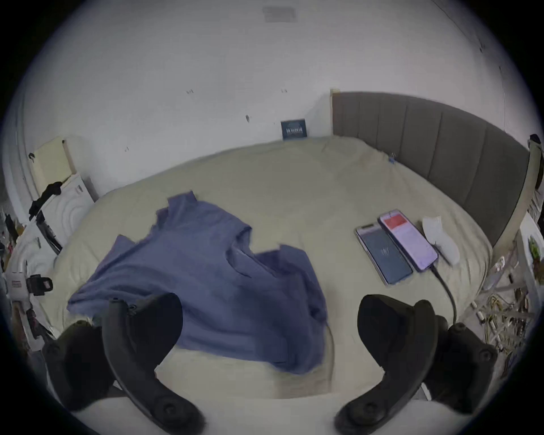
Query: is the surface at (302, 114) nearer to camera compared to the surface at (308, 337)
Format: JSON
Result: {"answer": false}
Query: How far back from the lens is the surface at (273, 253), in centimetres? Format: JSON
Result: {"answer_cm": 29.6}
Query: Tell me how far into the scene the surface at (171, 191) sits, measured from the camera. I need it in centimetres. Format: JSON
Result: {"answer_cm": 58.7}
